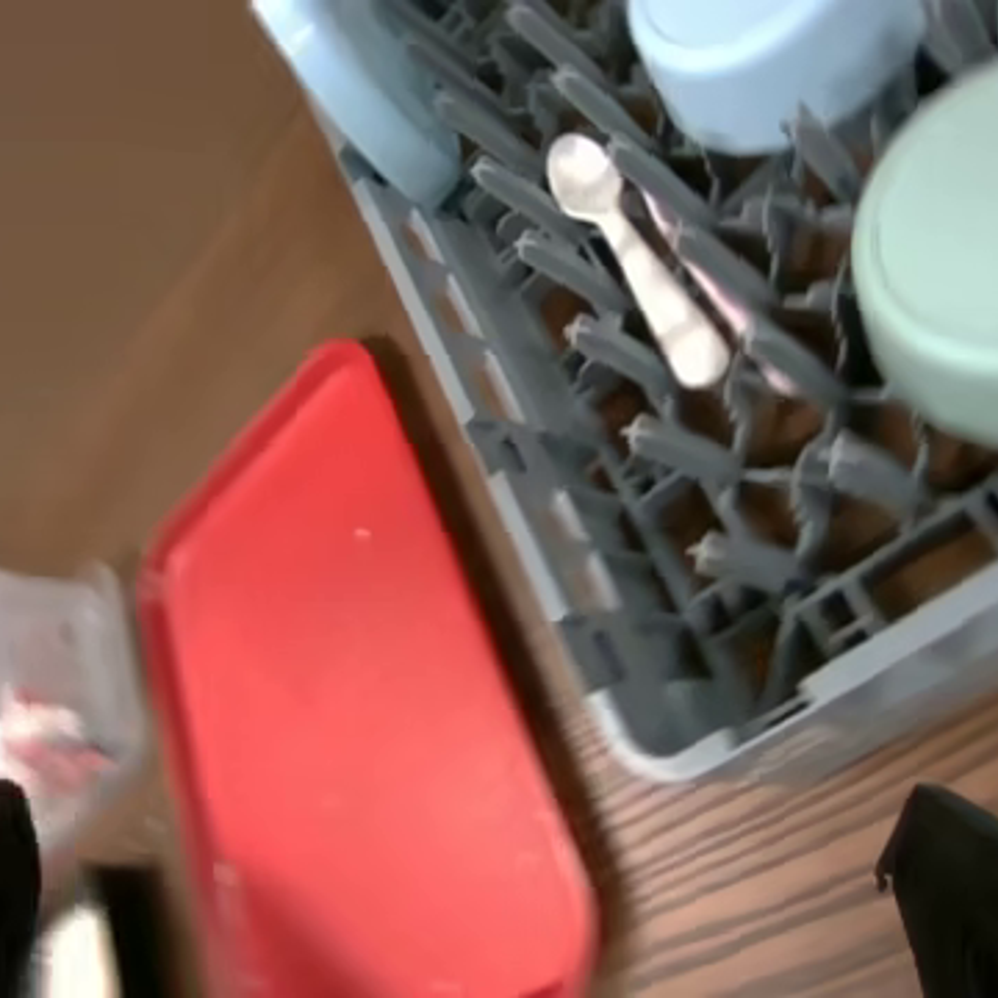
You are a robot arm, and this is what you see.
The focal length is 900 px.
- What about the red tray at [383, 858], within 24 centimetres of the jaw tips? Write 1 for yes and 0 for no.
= 0
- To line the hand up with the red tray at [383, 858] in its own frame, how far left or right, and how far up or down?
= left: 4.7 centimetres / down: 31.8 centimetres
